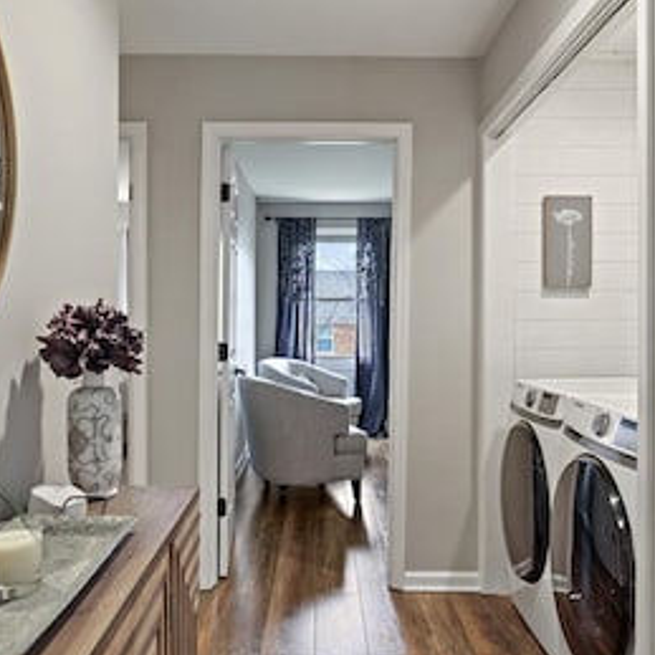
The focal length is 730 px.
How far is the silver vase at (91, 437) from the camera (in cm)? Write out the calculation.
Edge pixels: (95, 374), (94, 500)
Actual span ≈ 27.9 cm
Span in pixels = √((95 − 94)² + (500 − 374)²) = 126 px
Depth = focal length × actual span / span in pixels = 730 × 27.9 / 126 = 161.6 cm
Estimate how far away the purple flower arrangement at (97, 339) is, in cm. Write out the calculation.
Edge pixels: (37, 339), (144, 339)
Actual span ≈ 23.1 cm
Span in pixels = 144 − 37 = 107 px
Depth = focal length × actual span / span in pixels = 730 × 23.1 / 107 = 157.6 cm
